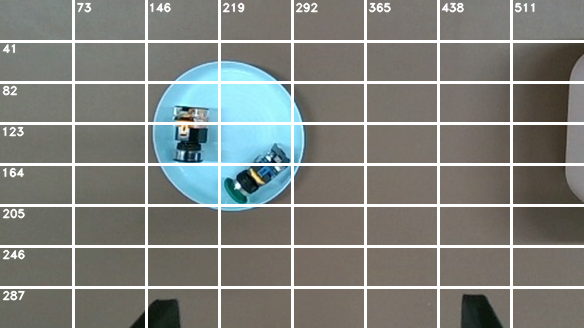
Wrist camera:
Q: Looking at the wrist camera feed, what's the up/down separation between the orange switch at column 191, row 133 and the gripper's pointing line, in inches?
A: up by 0.8 inches
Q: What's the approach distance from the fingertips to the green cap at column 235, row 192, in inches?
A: ~16.4 inches
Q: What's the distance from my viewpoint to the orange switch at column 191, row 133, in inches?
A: ~22.2 inches
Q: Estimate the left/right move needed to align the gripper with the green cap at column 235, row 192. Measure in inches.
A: left by 5.3 inches
